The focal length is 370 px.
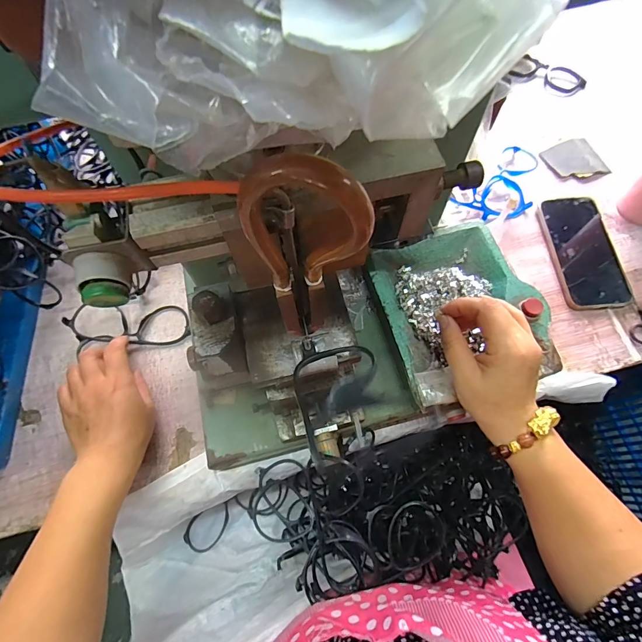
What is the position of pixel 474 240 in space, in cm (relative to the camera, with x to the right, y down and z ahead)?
(17.6, -9.3, 42.8)

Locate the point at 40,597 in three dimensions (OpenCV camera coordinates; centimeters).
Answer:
(-20.1, 19.8, 26.7)

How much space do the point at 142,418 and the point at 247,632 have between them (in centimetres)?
24.6

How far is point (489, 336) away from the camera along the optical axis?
0.310 metres

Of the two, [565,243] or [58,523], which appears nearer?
[58,523]

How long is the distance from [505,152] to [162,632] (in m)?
0.751

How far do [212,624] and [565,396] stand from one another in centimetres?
46.7

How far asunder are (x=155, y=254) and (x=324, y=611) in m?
0.273

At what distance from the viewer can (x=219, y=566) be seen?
1.511 ft

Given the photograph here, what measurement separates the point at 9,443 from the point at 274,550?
329mm

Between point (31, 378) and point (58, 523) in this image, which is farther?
point (31, 378)

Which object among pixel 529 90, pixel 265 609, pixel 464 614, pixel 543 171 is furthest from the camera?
pixel 529 90

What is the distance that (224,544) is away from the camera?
47.3 cm

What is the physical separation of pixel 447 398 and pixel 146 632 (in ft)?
1.372

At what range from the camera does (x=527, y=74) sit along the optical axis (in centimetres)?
63.3

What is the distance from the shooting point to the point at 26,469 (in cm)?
40.9

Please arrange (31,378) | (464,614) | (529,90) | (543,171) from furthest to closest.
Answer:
1. (529,90)
2. (543,171)
3. (31,378)
4. (464,614)

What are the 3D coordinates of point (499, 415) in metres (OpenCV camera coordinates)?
(0.151, 0.080, 0.315)

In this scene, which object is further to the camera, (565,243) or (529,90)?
(529,90)

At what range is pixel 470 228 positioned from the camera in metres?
0.428

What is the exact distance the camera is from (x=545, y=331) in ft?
1.229

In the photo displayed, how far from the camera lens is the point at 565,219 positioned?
502 millimetres

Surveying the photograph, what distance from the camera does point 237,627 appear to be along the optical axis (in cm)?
40.1
